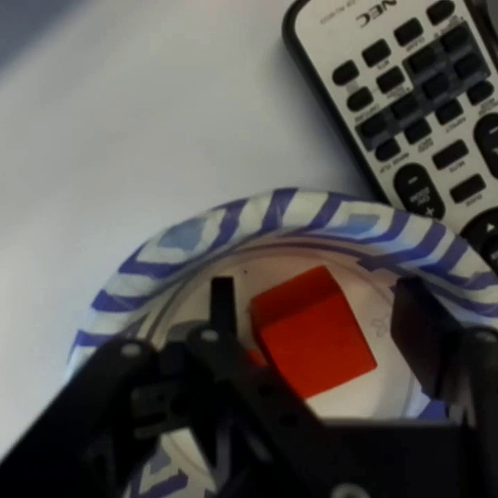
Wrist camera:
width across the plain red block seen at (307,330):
3 centimetres.
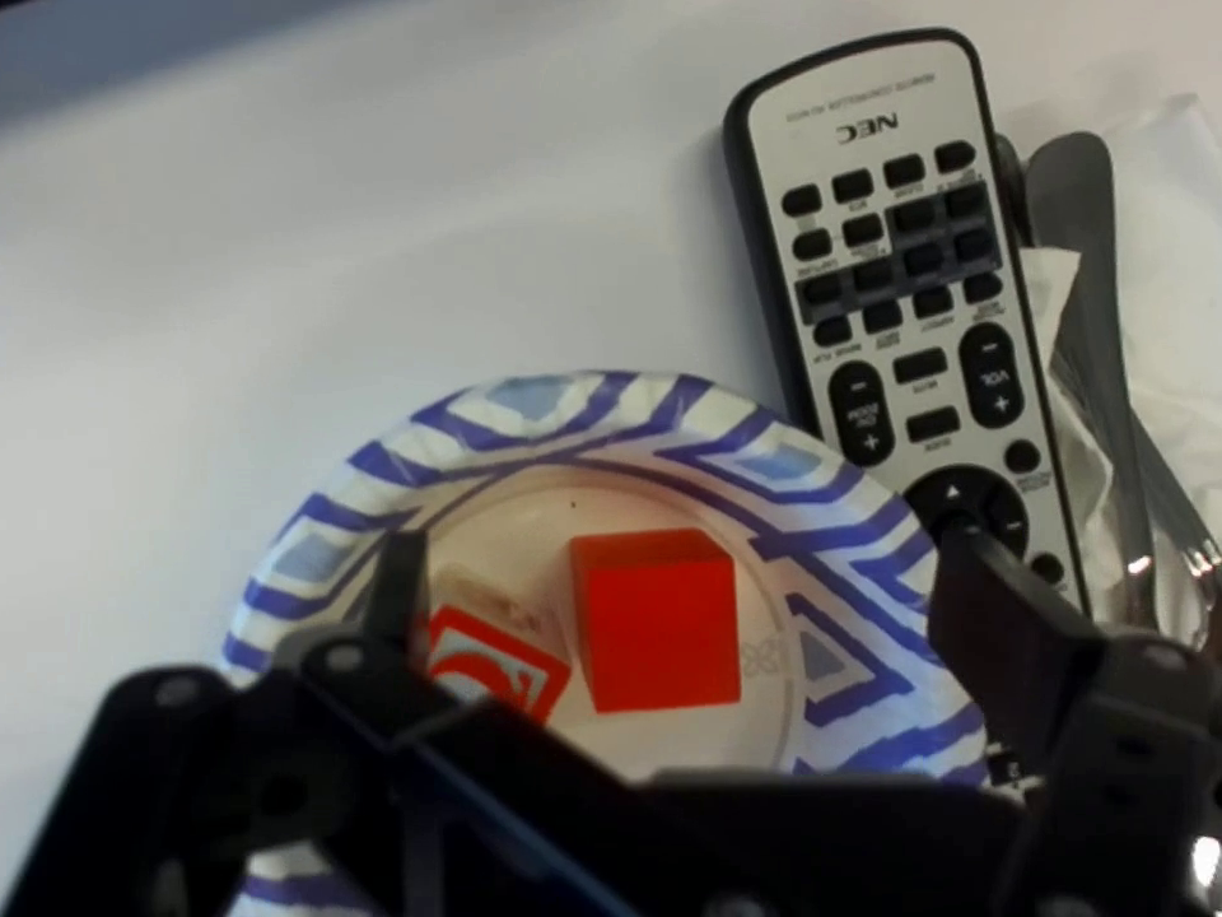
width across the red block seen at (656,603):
3 centimetres.
